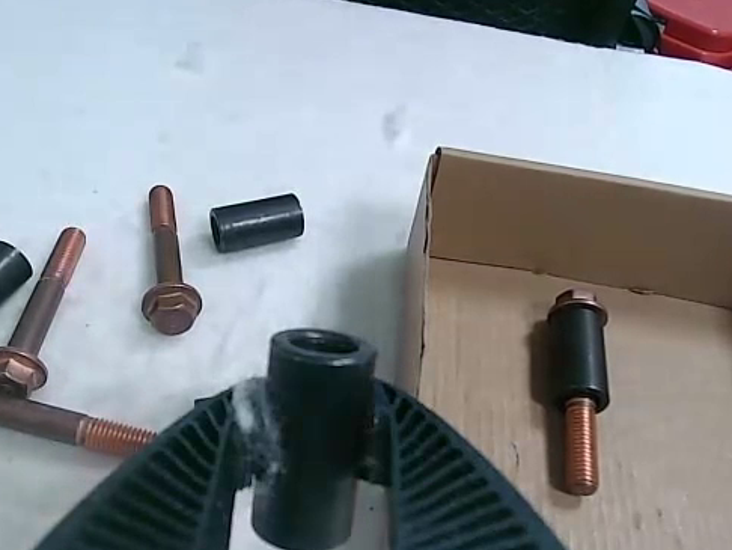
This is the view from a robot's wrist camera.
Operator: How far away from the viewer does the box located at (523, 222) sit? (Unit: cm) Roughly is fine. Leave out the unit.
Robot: 26
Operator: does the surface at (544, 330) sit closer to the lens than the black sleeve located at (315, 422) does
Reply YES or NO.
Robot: NO
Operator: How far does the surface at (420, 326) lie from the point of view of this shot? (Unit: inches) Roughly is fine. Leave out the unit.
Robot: 8
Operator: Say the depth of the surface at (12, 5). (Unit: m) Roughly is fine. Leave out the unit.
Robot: 0.39
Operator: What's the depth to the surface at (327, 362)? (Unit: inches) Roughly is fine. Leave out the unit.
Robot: 5
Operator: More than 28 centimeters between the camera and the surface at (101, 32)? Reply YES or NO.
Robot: YES
